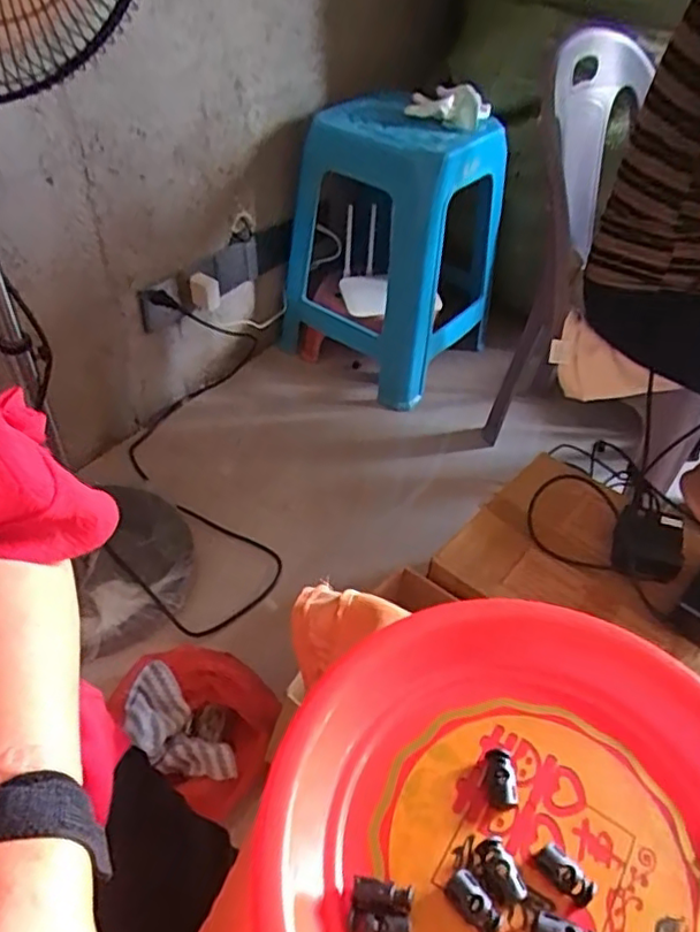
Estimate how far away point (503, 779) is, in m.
0.332
